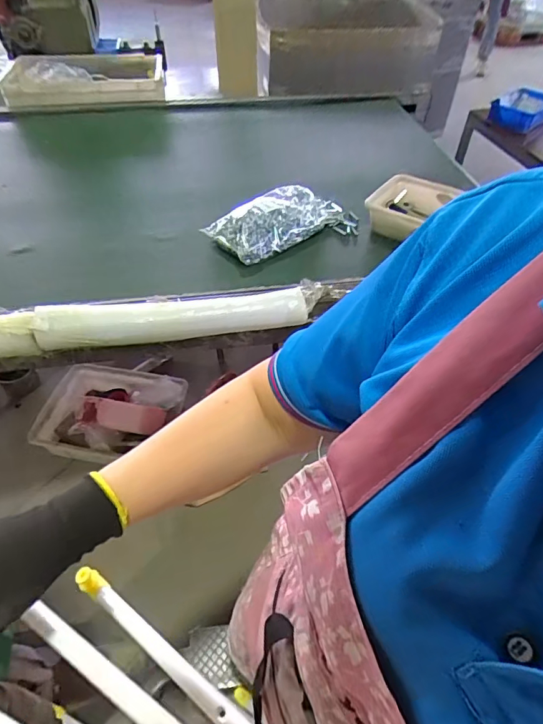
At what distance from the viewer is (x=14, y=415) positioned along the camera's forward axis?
5.969ft

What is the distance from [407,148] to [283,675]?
1.85 m

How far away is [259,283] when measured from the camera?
3.075 feet

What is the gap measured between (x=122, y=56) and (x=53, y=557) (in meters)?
2.17

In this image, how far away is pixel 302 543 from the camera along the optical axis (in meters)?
0.26

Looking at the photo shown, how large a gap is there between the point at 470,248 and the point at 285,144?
146.2 centimetres

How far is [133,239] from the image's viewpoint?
3.379 ft

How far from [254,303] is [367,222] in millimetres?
423

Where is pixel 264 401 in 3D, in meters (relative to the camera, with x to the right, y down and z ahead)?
(-0.006, 0.034, 0.388)

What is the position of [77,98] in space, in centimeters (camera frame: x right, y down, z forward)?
(-70.6, -96.1, 164.4)

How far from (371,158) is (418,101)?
36.6cm

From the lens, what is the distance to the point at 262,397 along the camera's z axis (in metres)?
0.39

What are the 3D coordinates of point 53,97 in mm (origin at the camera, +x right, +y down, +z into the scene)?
(-758, -918, 1567)

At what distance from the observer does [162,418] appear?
1643 mm

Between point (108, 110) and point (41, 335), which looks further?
point (108, 110)

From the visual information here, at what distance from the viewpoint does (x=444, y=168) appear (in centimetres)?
189.1

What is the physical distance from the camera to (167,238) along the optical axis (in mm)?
1082

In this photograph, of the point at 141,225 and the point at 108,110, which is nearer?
the point at 141,225

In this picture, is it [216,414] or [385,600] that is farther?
[216,414]

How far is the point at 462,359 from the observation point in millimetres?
205

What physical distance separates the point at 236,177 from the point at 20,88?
792mm

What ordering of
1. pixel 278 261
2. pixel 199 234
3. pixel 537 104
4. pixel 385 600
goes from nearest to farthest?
pixel 385 600 → pixel 278 261 → pixel 199 234 → pixel 537 104

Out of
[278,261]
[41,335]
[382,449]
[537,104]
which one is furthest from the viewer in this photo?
[537,104]
